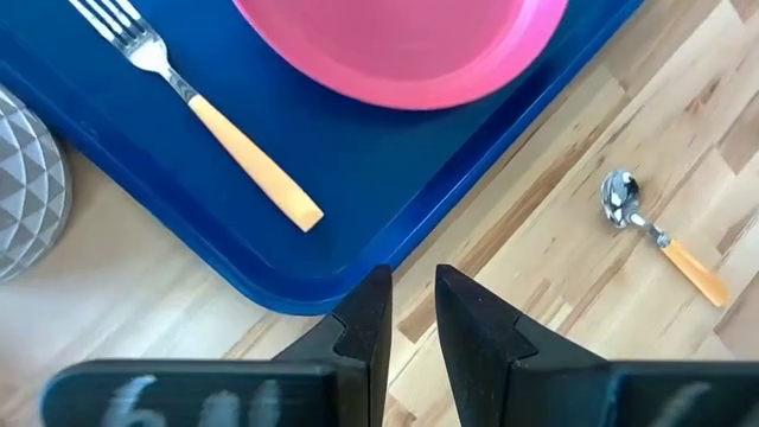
### Sideways direction to move the gripper toward the fork at pixel (116, 21)?
left

### The gripper won't move. Which way, right or left in this image, does the spoon at pixel (620, 190) have to travel to get in line with it?
left

### Up or down: where is the fork at pixel (116, 21) in the image relative to the spoon at pixel (620, 190)?
up

